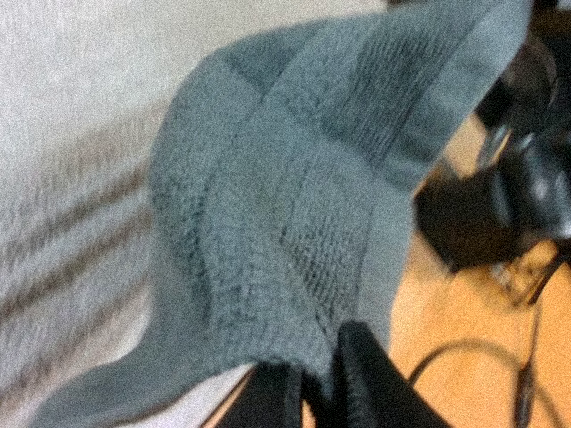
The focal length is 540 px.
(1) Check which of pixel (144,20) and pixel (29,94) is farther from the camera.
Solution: pixel (144,20)
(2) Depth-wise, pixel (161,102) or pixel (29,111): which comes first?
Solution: pixel (29,111)
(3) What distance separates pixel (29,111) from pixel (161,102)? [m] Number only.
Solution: 0.096
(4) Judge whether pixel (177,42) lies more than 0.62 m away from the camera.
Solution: No
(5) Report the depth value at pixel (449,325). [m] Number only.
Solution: 0.548
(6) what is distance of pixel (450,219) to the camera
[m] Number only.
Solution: 0.490
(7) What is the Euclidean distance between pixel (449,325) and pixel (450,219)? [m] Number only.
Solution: 0.122
